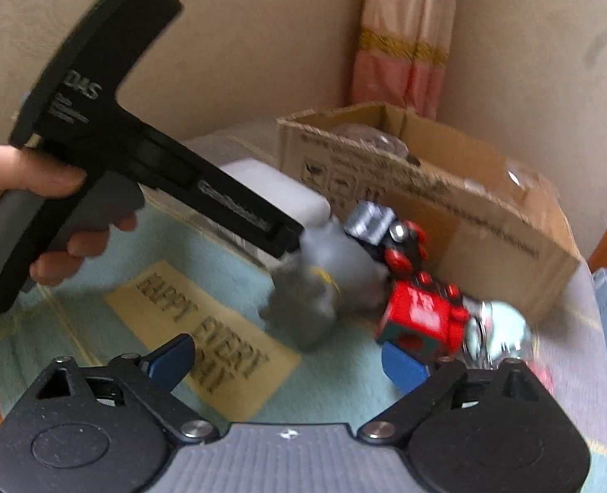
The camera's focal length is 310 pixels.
Q: Point (x=368, y=136) or point (x=434, y=220): which one is nearer the camera?
[a] point (x=368, y=136)
[b] point (x=434, y=220)
A: b
Q: Point (x=534, y=237) and point (x=257, y=38): which one is nearer to the camera?
[a] point (x=534, y=237)
[b] point (x=257, y=38)
A: a
Q: Report the depth value at point (x=473, y=37).
[a] 133 cm
[b] 71 cm
A: b
Q: Camera distance of point (x=385, y=331)?
[a] 16 cm
[b] 24 cm
[c] 11 cm
[d] 8 cm
A: a
Q: Find the distance between point (x=335, y=400) and the camera.
[a] 14 cm
[b] 7 cm
A: a
